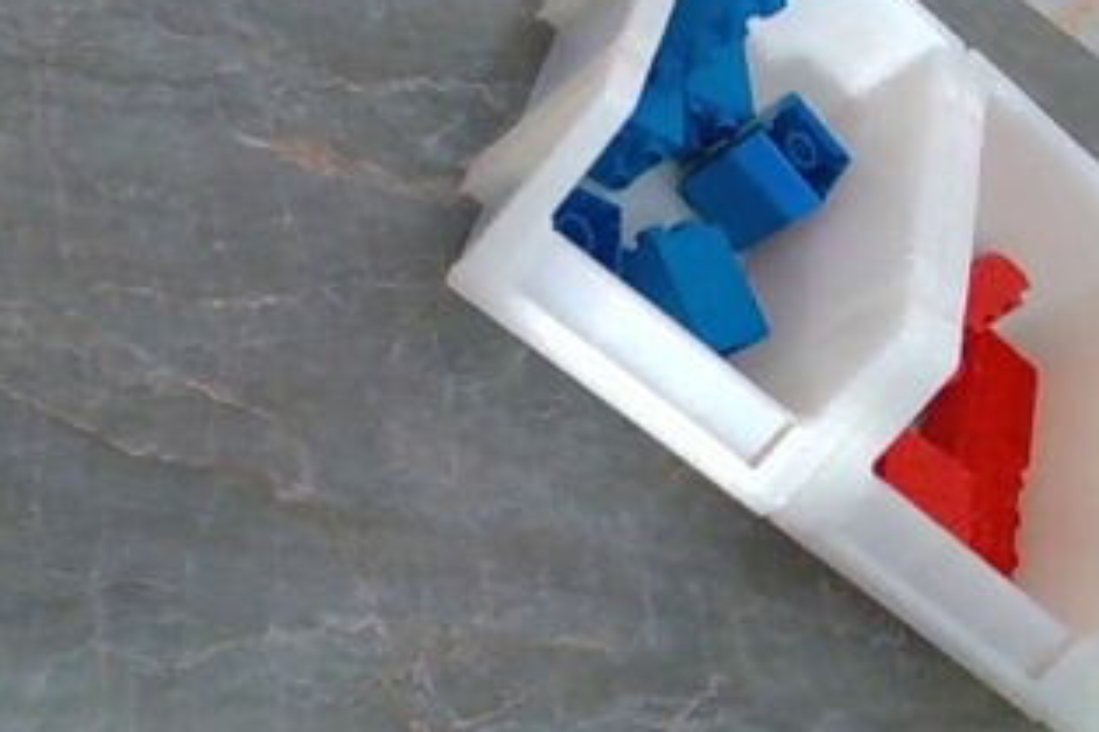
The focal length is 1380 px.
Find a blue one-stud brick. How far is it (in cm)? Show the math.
Position in the image: (680, 264)
Edge pixels: (646, 235), (768, 330)
Apparent size = √((768 − 646)² + (330 − 235)²) = 155 px
True size ≈ 4.8 cm
Depth = focal length × true size / apparent size = 1380 × 4.8 / 155 = 42.7 cm
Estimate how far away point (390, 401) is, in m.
0.377
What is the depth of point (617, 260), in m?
0.410
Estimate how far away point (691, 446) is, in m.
0.390
